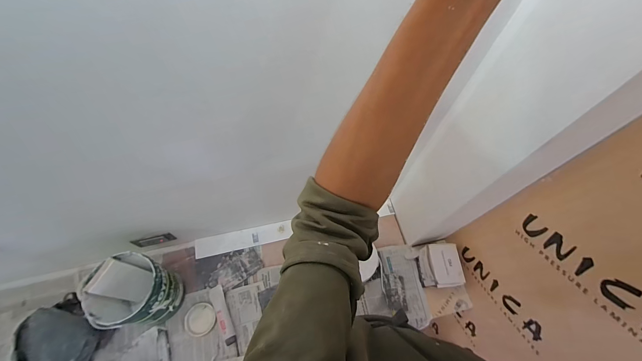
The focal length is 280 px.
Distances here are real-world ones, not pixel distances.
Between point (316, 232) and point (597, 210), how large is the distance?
0.575 meters

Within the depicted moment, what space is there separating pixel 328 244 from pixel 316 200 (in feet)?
0.138

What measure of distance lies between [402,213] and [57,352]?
1072 mm

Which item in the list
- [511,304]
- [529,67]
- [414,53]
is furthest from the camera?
[511,304]

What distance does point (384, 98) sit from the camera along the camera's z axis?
20.6 centimetres

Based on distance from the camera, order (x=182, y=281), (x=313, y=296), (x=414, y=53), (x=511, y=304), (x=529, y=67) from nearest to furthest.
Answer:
(x=414, y=53), (x=313, y=296), (x=529, y=67), (x=511, y=304), (x=182, y=281)

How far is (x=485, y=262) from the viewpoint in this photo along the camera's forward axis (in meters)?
0.936

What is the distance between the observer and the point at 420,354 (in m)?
0.380

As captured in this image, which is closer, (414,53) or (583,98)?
(414,53)

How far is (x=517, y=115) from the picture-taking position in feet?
1.573

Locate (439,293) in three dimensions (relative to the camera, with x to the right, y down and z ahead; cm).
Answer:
(39.9, 37.9, 95.3)

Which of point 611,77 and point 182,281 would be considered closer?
point 611,77

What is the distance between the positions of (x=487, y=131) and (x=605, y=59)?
0.680 feet

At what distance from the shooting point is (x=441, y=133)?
27.08 inches

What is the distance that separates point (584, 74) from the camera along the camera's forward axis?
1.219 feet

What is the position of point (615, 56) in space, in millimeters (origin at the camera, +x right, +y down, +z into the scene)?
(350, -147, 338)

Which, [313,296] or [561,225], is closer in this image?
[313,296]

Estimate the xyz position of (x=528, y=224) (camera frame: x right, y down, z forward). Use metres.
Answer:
(0.481, 0.103, 0.657)

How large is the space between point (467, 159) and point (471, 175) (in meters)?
0.036

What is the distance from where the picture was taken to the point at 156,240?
88.3 cm

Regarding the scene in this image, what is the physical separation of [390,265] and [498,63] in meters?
0.704

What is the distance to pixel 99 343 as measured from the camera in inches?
30.04

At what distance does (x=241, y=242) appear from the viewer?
3.217 feet
